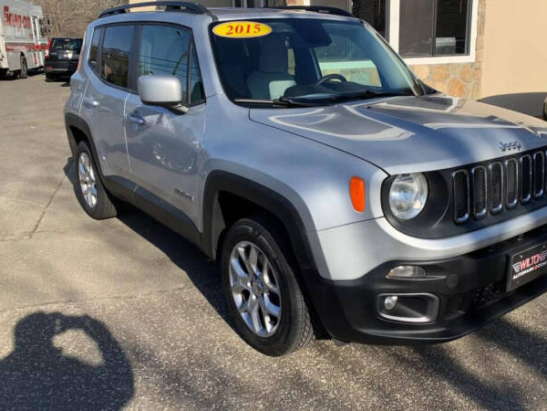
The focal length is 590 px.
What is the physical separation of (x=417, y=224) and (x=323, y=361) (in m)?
1.02

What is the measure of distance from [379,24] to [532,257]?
8.78 m

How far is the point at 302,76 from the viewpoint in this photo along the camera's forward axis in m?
3.78

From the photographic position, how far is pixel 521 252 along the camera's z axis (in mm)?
2804

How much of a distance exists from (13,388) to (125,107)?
214 cm

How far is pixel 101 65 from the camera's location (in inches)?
201

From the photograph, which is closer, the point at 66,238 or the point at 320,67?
the point at 320,67

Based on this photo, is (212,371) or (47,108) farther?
(47,108)

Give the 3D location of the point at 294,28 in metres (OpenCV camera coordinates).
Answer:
(0.14, -1.19, 4.00)

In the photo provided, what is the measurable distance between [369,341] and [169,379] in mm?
1072

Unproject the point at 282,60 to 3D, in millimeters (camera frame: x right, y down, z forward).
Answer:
(56, -913, 3748)

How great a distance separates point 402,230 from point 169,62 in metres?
2.20

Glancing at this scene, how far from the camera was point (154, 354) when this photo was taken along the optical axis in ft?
10.9

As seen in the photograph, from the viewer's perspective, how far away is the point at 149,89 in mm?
3411

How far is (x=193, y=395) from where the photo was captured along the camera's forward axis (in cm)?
291

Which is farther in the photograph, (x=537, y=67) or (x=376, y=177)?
(x=537, y=67)

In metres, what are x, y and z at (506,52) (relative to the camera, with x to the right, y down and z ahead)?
(4.45, -2.92, 11.12)

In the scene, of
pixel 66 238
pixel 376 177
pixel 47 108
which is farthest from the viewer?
pixel 47 108

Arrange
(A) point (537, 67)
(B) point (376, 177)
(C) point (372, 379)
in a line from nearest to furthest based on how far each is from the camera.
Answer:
(B) point (376, 177)
(C) point (372, 379)
(A) point (537, 67)

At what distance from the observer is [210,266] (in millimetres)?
4518

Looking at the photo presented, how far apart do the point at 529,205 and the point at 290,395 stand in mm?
1560

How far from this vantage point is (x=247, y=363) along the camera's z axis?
3171mm

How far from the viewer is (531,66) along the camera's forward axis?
1133cm
